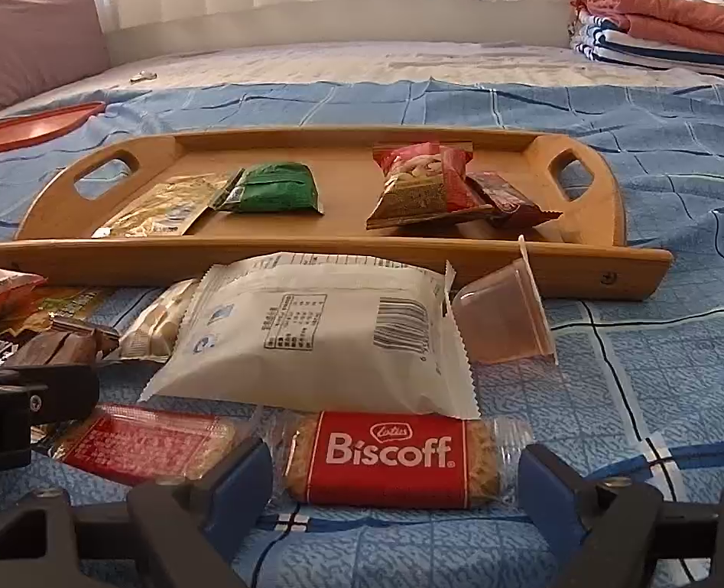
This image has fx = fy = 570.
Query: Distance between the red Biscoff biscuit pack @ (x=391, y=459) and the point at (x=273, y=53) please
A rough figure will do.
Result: 147 centimeters
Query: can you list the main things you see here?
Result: snack packets, wooden tray, clear plastic cup, blue cloth, folded fabric, gripper
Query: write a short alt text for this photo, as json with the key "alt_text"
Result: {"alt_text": "a robot gripper facing packaged snacks and a wooden tray on a blue patterned cloth"}
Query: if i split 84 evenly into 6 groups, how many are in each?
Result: each group gets 14, since 6 times 14 is 84.
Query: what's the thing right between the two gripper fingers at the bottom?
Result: a biscoff biscuit pack
